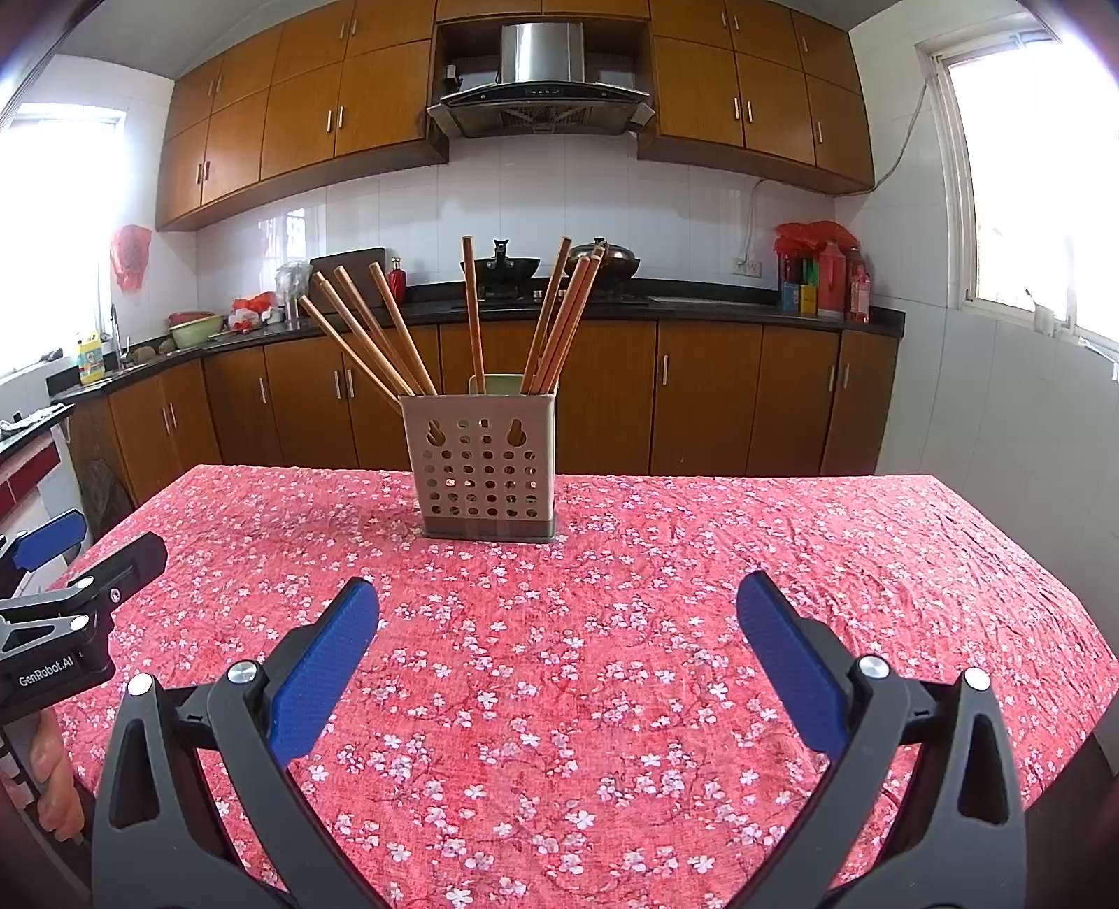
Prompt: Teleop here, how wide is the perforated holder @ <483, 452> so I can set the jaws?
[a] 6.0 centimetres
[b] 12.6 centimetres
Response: [b]

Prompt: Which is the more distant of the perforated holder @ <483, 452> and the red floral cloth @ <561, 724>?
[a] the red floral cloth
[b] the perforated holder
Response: [b]

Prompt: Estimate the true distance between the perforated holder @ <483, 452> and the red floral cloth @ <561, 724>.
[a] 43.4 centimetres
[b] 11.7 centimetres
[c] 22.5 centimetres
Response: [c]

